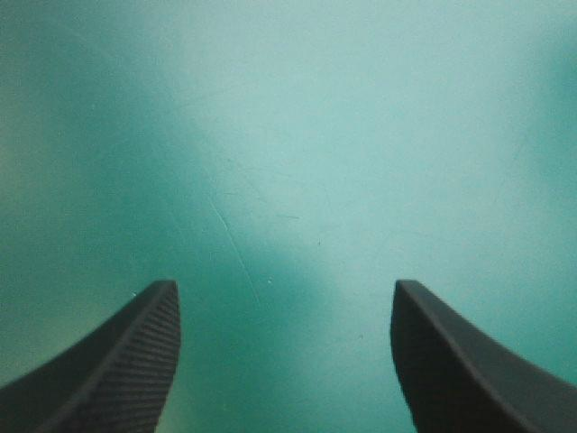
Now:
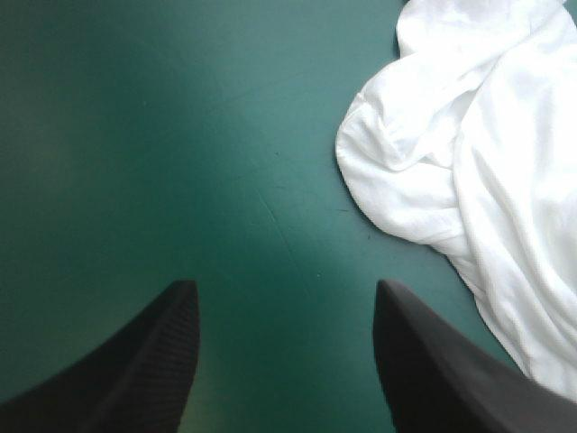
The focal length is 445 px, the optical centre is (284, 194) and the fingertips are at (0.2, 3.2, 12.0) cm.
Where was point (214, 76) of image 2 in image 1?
[165, 81]
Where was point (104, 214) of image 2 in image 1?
[47, 221]
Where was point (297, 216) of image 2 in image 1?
[248, 222]
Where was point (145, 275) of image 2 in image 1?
[92, 284]
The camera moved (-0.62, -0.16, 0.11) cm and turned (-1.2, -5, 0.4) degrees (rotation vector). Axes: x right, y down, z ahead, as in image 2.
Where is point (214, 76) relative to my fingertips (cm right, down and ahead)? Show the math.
Same point in image 1: (165, 81)
Lens distortion: small, but the point shifts too little to triangulate reliably
Depth ≈ 31.1 cm
Right of the camera = (x - centre x) * depth / focal length = (214 - 284) * 31.1 / 445 = -4.9 cm
Down from the camera = (y - centre y) * depth / focal length = (76 - 194) * 31.1 / 445 = -8.2 cm
Offset = (right, down, depth) - fingertips = (-4.9, -8.2, 31.1) - (0.2, 3.2, 12.0) = (-5.1, -11.4, 19.1) cm
Would the fingertips close on that exact spot? no
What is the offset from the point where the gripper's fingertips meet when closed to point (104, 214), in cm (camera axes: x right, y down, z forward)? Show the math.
Same point in image 1: (47, 221)
Lens distortion: small, but the point shifts too little to triangulate reliably
Depth ≈ 30.3 cm
Right of the camera = (x - centre x) * depth / focal length = (104 - 284) * 30.3 / 445 = -12.3 cm
Down from the camera = (y - centre y) * depth / focal length = (214 - 194) * 30.3 / 445 = 1.4 cm
Offset = (right, down, depth) - fingertips = (-12.3, 1.4, 30.3) - (0.2, 3.2, 12.0) = (-12.5, -1.8, 18.3) cm
Would the fingertips close on that exact spot? no
